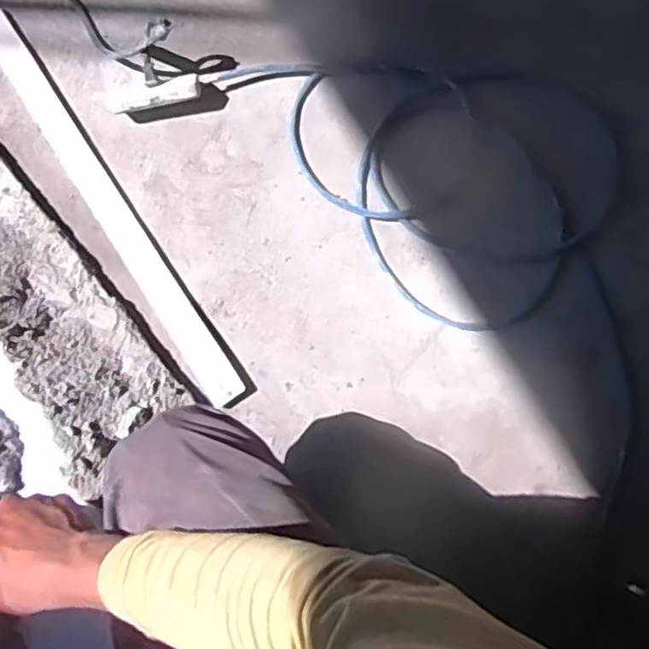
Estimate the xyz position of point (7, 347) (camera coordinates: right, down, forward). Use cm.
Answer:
(-33.5, 2.3, 69.4)

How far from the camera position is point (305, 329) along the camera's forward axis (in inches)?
30.82

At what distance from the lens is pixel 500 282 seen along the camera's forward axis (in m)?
0.794

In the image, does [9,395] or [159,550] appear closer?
[159,550]

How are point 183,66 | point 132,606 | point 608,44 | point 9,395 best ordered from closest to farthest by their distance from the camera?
point 132,606, point 9,395, point 183,66, point 608,44

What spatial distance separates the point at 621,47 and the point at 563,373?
44.5cm

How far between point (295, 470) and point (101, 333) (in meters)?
0.268

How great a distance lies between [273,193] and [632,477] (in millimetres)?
571

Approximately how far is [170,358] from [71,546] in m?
0.282

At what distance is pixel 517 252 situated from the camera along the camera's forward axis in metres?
0.793

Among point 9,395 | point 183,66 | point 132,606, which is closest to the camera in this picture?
point 132,606

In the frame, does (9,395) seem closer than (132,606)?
No

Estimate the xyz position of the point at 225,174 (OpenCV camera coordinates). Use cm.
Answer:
(-12.2, -18.5, 79.1)

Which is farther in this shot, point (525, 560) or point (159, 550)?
point (525, 560)

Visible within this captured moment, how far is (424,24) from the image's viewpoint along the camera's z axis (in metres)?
0.856

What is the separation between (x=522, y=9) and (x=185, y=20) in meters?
0.461

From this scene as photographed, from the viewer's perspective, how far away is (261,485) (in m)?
0.536

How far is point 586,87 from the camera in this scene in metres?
0.858

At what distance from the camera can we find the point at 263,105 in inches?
31.56

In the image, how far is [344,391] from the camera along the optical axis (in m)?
0.777

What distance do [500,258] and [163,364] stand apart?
41.3 cm

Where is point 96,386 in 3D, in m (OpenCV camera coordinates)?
(-0.246, 0.064, 0.719)

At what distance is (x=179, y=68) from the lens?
30.65 inches
